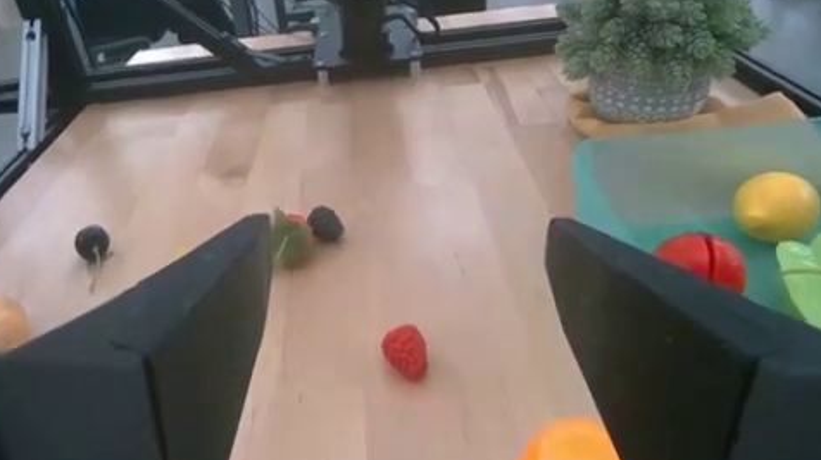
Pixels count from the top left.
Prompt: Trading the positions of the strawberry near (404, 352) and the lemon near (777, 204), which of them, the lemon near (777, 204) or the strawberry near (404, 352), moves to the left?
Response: the lemon

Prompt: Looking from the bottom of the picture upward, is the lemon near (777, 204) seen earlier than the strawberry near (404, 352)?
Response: no

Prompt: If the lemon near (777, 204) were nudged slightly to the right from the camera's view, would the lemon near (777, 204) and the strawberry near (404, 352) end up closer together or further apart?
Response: further apart

